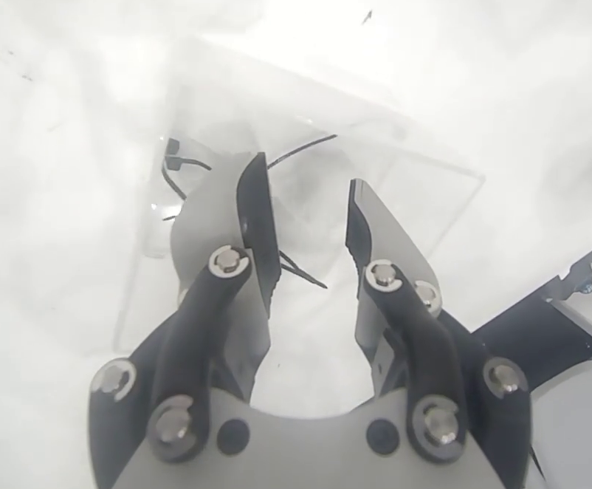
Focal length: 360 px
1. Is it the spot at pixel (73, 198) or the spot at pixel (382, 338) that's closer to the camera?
The spot at pixel (382, 338) sits closer.
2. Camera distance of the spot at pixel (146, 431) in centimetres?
Somewhere near 7.2 cm.
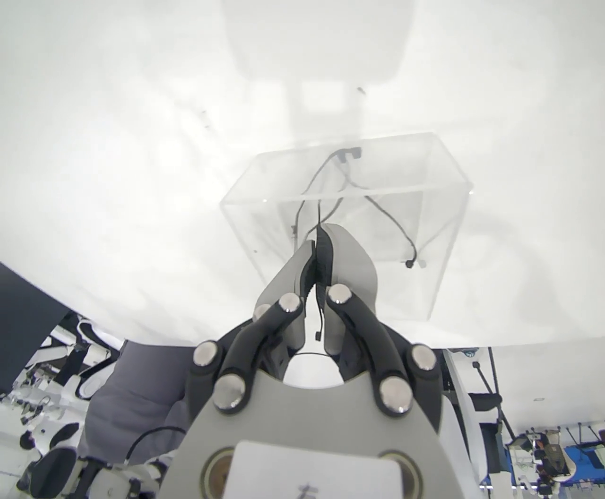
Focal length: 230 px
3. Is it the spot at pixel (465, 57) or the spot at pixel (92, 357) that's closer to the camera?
The spot at pixel (465, 57) sits closer.
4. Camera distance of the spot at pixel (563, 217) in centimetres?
Somewhere near 11.8 cm.
